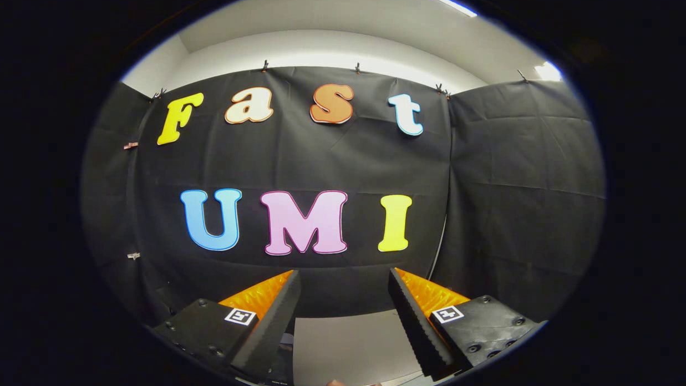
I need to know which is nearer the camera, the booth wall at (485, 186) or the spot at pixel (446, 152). It looks like the booth wall at (485, 186) is nearer.
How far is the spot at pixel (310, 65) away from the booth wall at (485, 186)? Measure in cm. Roughly 114.1 cm.
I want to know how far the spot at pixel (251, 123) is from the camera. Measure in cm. 67.1 cm, roughly.
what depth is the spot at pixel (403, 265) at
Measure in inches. 31.3 in.
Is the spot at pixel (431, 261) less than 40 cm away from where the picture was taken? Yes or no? no
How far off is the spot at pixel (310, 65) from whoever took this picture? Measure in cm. I'd estimate 73.4 cm.
